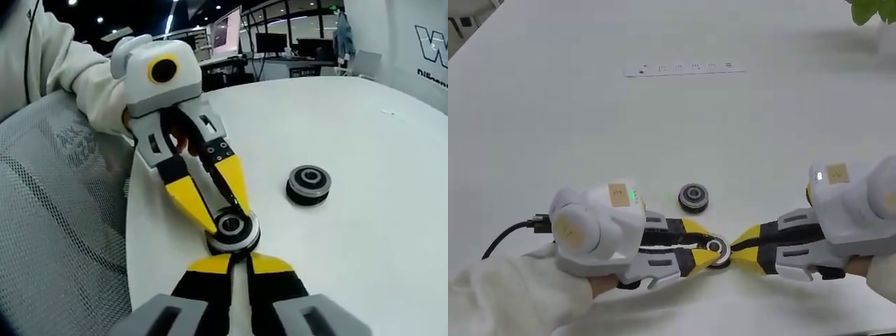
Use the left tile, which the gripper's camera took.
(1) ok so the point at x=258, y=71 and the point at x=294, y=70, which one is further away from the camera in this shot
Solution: the point at x=258, y=71
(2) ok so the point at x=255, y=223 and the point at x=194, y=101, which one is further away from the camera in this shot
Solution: the point at x=194, y=101
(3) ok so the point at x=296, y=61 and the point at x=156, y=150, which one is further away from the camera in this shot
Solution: the point at x=296, y=61
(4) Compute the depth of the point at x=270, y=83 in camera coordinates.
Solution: 60.7 centimetres
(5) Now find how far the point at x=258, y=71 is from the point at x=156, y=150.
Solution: 252.7 centimetres
